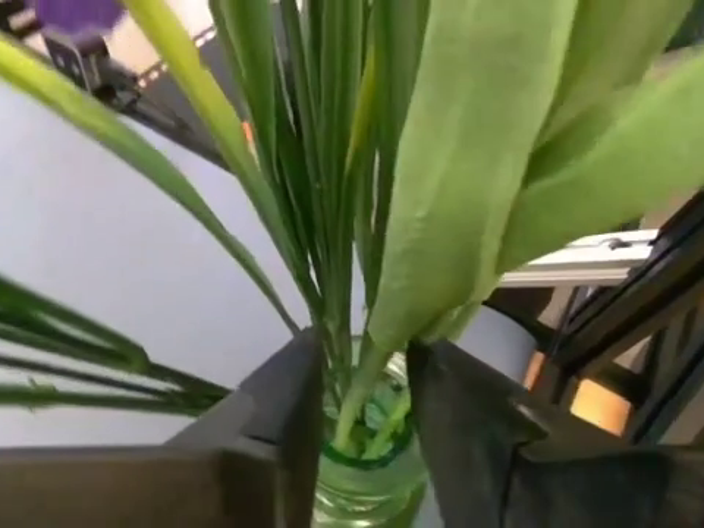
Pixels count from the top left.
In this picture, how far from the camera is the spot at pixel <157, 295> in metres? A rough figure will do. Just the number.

0.30

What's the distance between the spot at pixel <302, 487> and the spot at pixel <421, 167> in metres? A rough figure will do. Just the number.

0.06

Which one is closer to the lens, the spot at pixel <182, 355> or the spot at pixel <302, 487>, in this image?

spot at pixel <302, 487>

